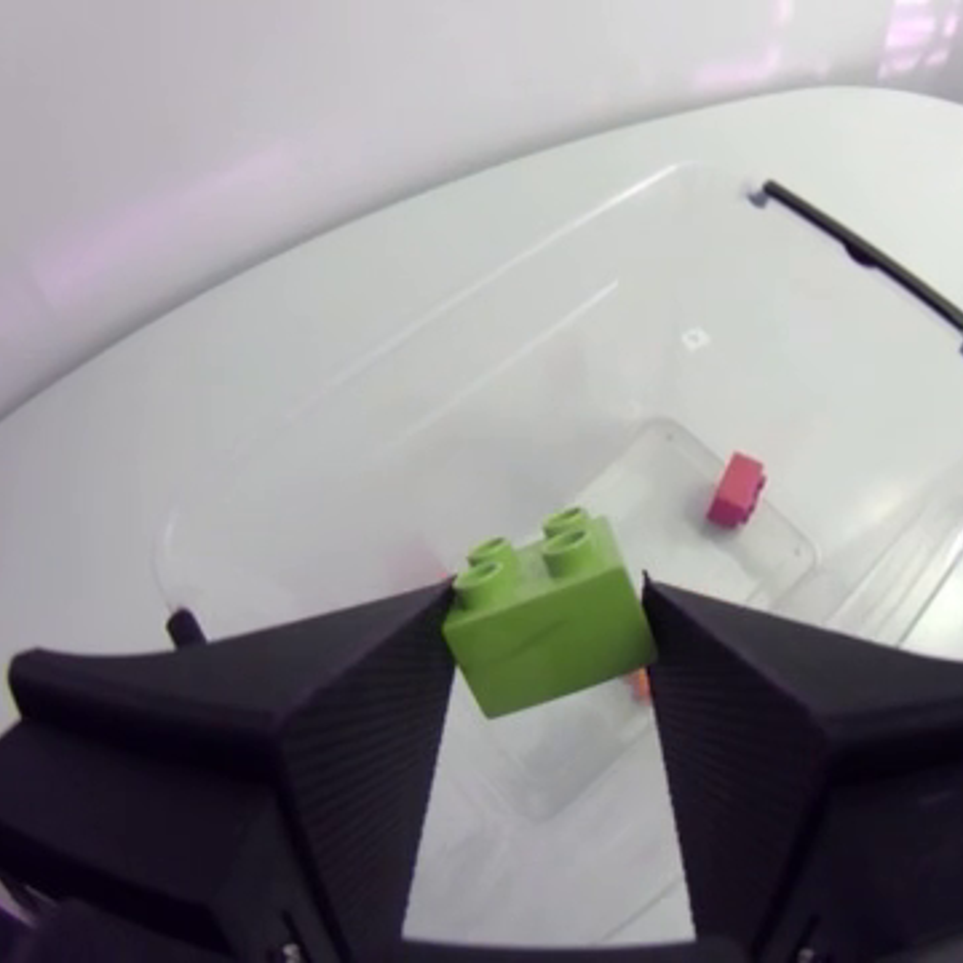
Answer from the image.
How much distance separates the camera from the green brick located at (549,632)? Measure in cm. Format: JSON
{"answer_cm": 9.3}
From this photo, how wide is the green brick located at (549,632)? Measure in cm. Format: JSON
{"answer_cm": 3.0}
